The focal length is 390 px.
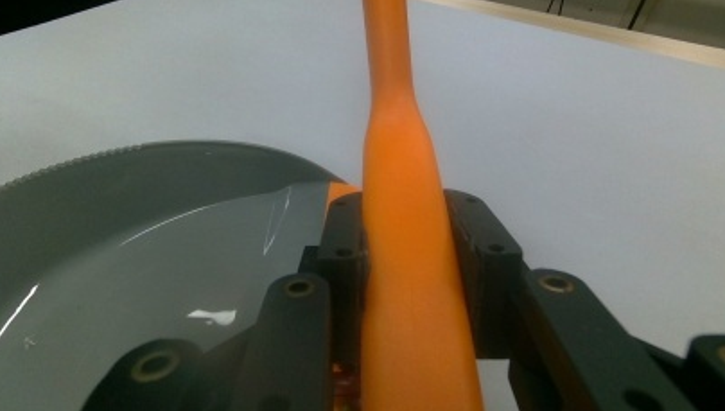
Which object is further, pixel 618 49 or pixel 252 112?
pixel 618 49

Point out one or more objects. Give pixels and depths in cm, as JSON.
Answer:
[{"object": "handle", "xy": [410, 282], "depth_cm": 8.1}]

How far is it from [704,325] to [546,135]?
12.3cm

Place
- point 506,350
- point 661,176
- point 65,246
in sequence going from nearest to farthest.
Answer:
1. point 506,350
2. point 65,246
3. point 661,176

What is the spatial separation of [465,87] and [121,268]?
0.756 ft

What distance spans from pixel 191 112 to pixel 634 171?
264 millimetres

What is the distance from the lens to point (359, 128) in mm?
236

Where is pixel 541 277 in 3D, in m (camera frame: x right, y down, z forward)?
(0.033, 0.013, 0.072)

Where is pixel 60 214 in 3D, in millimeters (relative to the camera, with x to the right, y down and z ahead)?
(-126, 4, 163)

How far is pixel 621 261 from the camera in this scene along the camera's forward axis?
167mm

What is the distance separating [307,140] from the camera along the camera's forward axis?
8.99 inches

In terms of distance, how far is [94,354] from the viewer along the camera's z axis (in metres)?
0.141

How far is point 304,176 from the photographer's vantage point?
0.203 m

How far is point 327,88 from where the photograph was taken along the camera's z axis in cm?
27.0

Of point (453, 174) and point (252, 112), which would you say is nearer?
point (453, 174)

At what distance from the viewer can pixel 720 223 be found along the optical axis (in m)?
0.182

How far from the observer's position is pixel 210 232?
0.181 meters

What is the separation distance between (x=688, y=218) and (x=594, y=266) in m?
0.064
